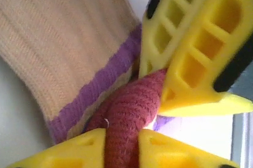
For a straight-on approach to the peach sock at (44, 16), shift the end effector 3.4 centimetres left and 4.0 centimetres up.
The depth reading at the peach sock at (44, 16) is 10.6 centimetres.
